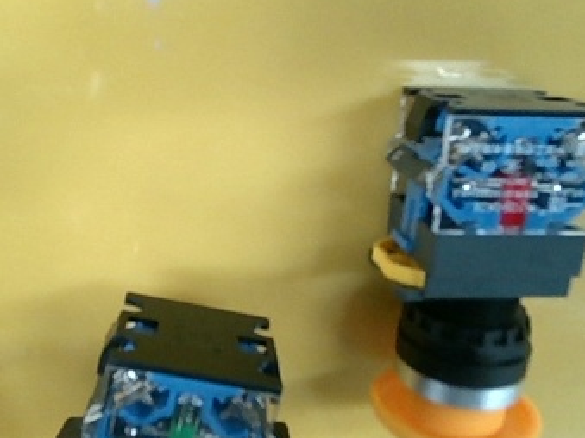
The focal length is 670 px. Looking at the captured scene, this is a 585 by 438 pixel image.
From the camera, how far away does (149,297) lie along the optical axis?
0.154 metres

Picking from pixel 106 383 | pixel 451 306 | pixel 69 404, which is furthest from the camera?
pixel 69 404

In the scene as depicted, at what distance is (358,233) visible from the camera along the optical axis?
0.545 ft

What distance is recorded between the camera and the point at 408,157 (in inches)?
5.79

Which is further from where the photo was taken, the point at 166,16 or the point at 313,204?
the point at 313,204

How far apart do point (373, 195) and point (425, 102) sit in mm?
30

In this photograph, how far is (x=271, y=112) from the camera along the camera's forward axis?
15.1 cm

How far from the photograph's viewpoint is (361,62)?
0.151m

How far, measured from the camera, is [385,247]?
6.12 inches

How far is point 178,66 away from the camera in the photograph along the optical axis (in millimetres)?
143

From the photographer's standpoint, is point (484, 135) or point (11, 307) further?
point (11, 307)

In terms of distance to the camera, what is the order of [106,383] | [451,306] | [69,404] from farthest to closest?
[69,404] > [451,306] > [106,383]

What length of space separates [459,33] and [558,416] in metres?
0.115

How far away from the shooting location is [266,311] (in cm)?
17.0

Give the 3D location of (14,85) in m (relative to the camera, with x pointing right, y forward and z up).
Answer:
(-0.060, 0.138, 0.029)

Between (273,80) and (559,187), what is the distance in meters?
0.063

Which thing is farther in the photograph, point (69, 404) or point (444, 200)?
point (69, 404)

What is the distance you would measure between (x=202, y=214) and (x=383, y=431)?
84 mm

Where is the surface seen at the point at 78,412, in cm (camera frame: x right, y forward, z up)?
(-5.6, 17.1, -5.1)

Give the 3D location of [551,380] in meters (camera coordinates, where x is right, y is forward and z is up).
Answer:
(0.072, 0.193, -0.045)

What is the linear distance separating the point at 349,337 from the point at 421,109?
0.066 meters

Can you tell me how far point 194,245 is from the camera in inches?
6.28
